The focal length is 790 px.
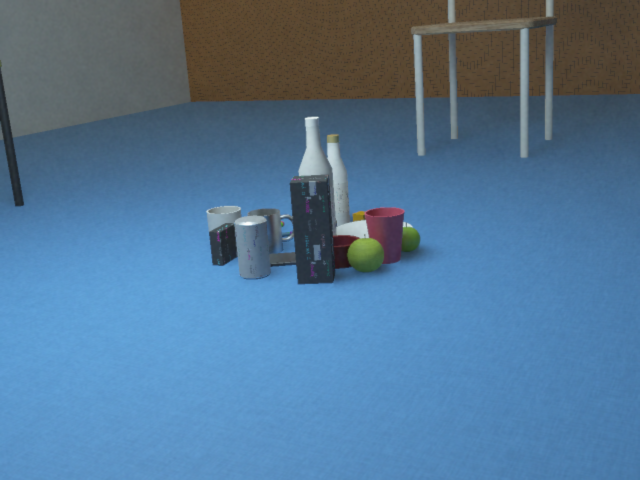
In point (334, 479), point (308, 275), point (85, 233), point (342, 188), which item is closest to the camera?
point (334, 479)

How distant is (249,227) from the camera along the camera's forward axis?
1.61 meters

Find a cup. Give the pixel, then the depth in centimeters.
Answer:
(386, 231), 165.4 centimeters

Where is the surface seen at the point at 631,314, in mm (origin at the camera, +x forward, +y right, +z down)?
(1324, 520, 124)

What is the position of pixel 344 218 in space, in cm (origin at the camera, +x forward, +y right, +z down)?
(198.8, 6.1, -5.4)

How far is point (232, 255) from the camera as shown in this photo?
1.79m

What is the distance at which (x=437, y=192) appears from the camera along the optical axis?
2312 mm

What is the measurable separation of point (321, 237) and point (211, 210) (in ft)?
1.39

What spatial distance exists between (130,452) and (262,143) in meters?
2.58

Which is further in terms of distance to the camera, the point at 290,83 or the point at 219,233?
the point at 290,83

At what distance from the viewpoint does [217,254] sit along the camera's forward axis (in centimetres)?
174.6

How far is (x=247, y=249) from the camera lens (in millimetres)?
1621

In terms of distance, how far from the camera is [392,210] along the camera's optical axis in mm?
1716

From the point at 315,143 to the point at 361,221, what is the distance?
0.945ft

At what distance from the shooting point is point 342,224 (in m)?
1.99

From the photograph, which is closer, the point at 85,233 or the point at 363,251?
the point at 363,251

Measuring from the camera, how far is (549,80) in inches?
118.41

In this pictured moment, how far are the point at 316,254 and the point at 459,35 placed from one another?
135.58 inches
